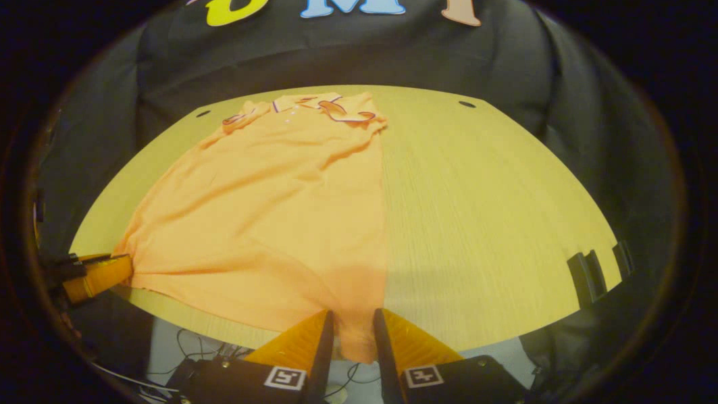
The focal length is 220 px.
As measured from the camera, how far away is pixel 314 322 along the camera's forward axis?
0.367 feet

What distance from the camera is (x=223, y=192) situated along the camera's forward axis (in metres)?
0.231

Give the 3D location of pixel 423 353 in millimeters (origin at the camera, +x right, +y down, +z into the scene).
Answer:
(31, 79, 73)

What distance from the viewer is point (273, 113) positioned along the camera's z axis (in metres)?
0.422

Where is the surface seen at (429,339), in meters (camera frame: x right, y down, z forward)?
(0.039, 0.080, 0.087)

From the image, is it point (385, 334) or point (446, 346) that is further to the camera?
point (385, 334)

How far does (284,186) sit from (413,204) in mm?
147

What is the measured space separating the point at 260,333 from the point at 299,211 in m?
0.136

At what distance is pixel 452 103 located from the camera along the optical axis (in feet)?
1.704

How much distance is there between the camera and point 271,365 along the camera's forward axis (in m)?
0.056

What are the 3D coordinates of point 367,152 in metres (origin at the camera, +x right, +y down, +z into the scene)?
(0.011, -0.078, 0.291)

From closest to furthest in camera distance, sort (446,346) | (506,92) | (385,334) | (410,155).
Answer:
1. (446,346)
2. (385,334)
3. (410,155)
4. (506,92)

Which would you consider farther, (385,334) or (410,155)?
(410,155)

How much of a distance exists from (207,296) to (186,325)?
4.4 cm

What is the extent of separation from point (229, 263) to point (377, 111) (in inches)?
15.81

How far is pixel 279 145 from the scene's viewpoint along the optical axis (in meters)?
0.305

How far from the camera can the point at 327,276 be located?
160 mm

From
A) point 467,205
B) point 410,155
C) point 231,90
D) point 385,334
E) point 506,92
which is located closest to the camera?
point 385,334

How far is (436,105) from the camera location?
48.9 centimetres

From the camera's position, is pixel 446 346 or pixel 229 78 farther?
pixel 229 78

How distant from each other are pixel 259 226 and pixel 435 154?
25.6 cm

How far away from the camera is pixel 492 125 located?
418 mm

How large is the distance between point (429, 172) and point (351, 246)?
0.500ft
